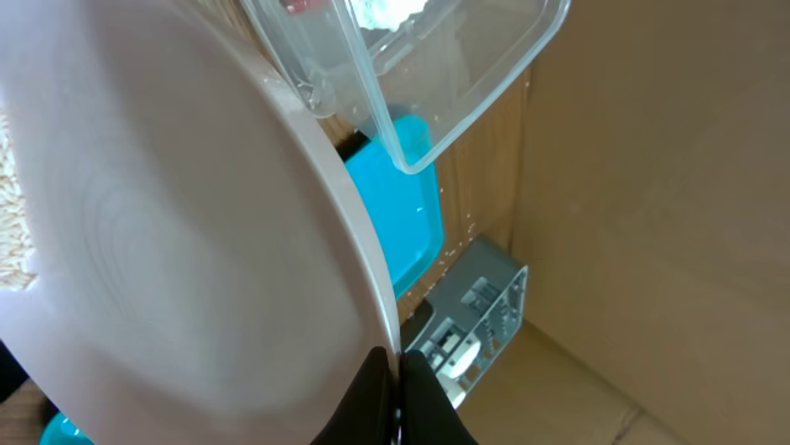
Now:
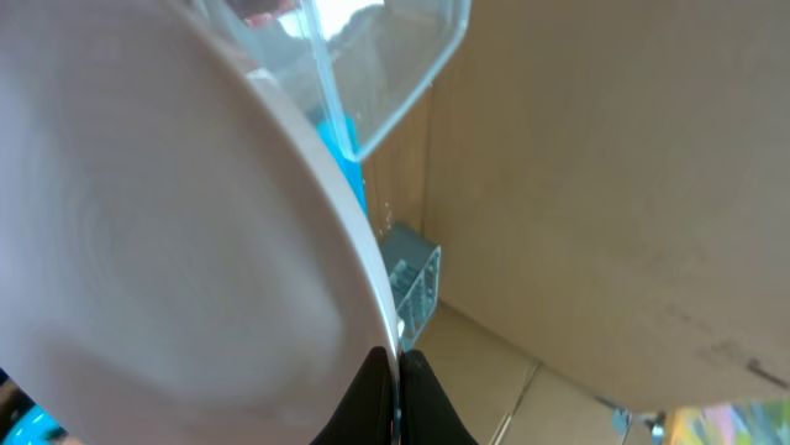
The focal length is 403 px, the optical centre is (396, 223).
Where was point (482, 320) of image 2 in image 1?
[572, 349]
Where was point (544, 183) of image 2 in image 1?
[663, 204]
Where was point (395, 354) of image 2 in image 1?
on the gripper
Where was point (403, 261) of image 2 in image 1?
[483, 278]
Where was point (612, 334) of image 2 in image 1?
[744, 395]
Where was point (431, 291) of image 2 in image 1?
[515, 311]
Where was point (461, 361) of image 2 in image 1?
[544, 391]
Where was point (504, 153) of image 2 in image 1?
[612, 166]
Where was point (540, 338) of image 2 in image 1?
[642, 380]
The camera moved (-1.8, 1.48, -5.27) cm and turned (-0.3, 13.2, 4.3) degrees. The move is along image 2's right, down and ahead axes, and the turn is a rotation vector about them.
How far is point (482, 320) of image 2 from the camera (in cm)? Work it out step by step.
Same point in image 1: (572, 349)
Lens distortion: small
Corrected for the turn = (572, 349) rotated by (0.3, -13.2, -4.3) degrees = (478, 329)
Shift in y = 329 - 320 = 9 px, too small to triangulate
Estimated depth: about 128.6 cm
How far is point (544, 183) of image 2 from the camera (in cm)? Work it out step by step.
Same point in image 1: (663, 204)
Lens distortion: small
Corrected for the turn = (663, 204) rotated by (0.3, -13.2, -4.3) degrees = (544, 190)
Shift in y = 190 - 183 = 7 px, too small to triangulate
Estimated depth: about 67.0 cm
